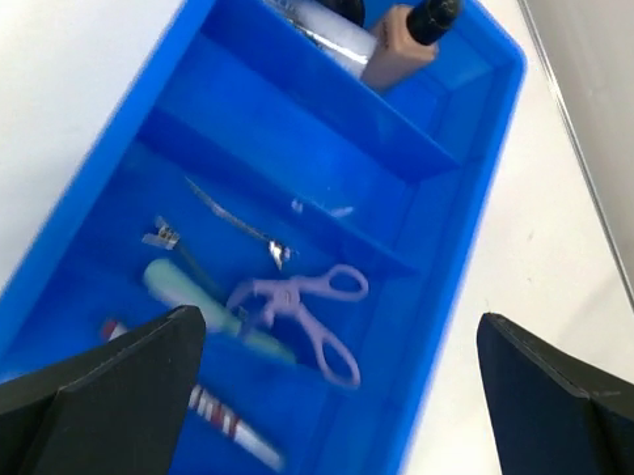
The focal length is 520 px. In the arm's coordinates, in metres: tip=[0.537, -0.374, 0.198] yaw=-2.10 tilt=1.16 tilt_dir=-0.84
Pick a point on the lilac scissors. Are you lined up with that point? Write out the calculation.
Lilac scissors: pixel (283, 292)
Going straight down, the gripper lands at: (174, 336)
Error right in the image ≈ 0.054 m
Error up in the image ≈ 0.027 m
Image right, in the arm's axes = (cos(yaw), sin(yaw)) = (cos(-2.10), sin(-2.10)) = (-0.505, -0.863)
Image up, in the arm's axes = (-sin(yaw), cos(yaw)) = (0.863, -0.505)
Move = error right × image right + error up × image up = 0.054 × (-0.505, -0.863) + 0.027 × (0.863, -0.505) = (-0.004, -0.060) m
Target = tip + move = (0.537, -0.374) + (-0.004, -0.060) = (0.533, -0.434) m
Length of the move = √((-0.004)² + (-0.060)²) = 0.060 m
Lined up (within 0.02 m)? 0.060 ≥ 0.02, so no
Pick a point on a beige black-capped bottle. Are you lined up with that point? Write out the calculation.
Beige black-capped bottle: pixel (408, 33)
Going straight down, the gripper lands at: (174, 336)
Error right in the image ≈ 0.103 m
Error up in the image ≈ 0.183 m
Image right, in the arm's axes = (cos(yaw), sin(yaw)) = (cos(-2.10), sin(-2.10)) = (-0.505, -0.863)
Image up, in the arm's axes = (-sin(yaw), cos(yaw)) = (0.863, -0.505)
Move = error right × image right + error up × image up = 0.103 × (-0.505, -0.863) + 0.183 × (0.863, -0.505) = (0.106, -0.181) m
Target = tip + move = (0.537, -0.374) + (0.106, -0.181) = (0.643, -0.555) m
Length of the move = √(0.106² + (-0.181)²) = 0.210 m
Lined up (within 0.02 m)? 0.210 ≥ 0.02, so no
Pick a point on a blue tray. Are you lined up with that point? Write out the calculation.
Blue tray: pixel (367, 179)
Going straight down, the gripper lands at: (174, 336)
Error right in the image ≈ 0.123 m
Error up in the image ≈ 0.114 m
Image right, in the arm's axes = (cos(yaw), sin(yaw)) = (cos(-2.10), sin(-2.10)) = (-0.505, -0.863)
Image up, in the arm's axes = (-sin(yaw), cos(yaw)) = (0.863, -0.505)
Move = error right × image right + error up × image up = 0.123 × (-0.505, -0.863) + 0.114 × (0.863, -0.505) = (0.036, -0.164) m
Target = tip + move = (0.537, -0.374) + (0.036, -0.164) = (0.573, -0.538) m
Length of the move = √(0.036² + (-0.164)²) = 0.168 m
Lined up (within 0.02 m)? 0.168 ≥ 0.02, so no
